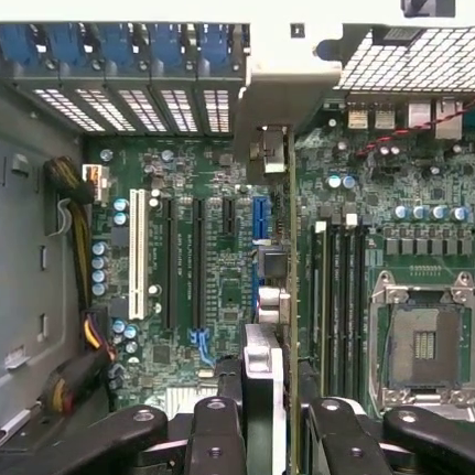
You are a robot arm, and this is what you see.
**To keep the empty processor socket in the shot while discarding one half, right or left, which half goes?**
Left

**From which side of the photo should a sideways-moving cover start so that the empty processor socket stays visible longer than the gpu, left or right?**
Left

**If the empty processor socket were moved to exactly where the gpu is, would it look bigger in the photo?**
Yes

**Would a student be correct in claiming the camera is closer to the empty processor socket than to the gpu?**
No

